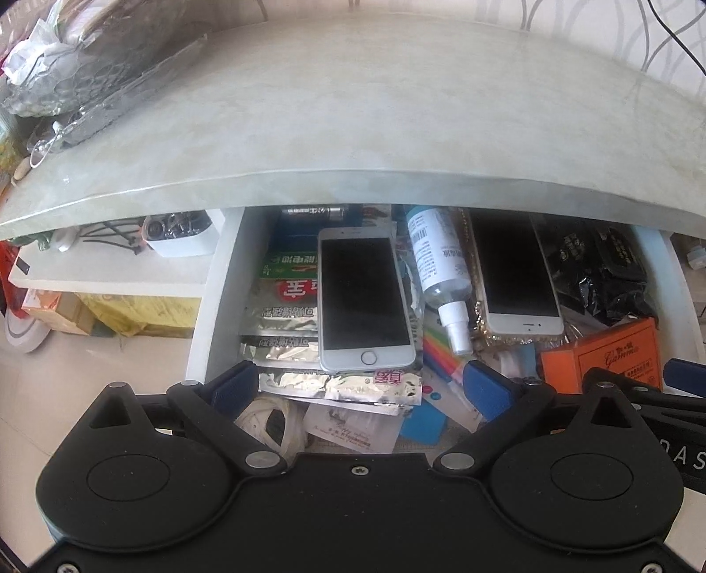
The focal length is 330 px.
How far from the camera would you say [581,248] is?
249mm

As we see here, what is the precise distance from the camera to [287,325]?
0.779 feet

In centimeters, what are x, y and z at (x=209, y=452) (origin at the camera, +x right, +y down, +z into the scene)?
(-3.3, 3.6, 6.1)

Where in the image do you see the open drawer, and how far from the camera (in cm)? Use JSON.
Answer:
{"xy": [220, 309], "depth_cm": 21.0}

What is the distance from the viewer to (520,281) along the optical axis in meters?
0.24

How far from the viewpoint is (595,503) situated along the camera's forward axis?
1.55 inches

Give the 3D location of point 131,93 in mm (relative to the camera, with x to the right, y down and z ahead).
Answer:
(-231, -199, 232)

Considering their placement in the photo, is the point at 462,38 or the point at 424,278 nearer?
the point at 424,278

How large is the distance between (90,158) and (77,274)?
0.21 m

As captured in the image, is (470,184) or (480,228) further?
(480,228)

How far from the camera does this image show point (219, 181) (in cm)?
18.7

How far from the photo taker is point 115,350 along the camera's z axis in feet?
1.72

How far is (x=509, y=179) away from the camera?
176 millimetres

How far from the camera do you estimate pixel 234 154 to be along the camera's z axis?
194 mm

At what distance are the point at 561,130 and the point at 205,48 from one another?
435 mm

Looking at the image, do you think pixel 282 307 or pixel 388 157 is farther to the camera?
pixel 282 307

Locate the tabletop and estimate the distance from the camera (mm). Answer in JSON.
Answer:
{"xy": [353, 123], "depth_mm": 201}

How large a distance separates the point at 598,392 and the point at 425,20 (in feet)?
1.53

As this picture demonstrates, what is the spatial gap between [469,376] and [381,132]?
155 millimetres

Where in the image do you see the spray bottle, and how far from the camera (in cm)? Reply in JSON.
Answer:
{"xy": [436, 264], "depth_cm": 23.4}
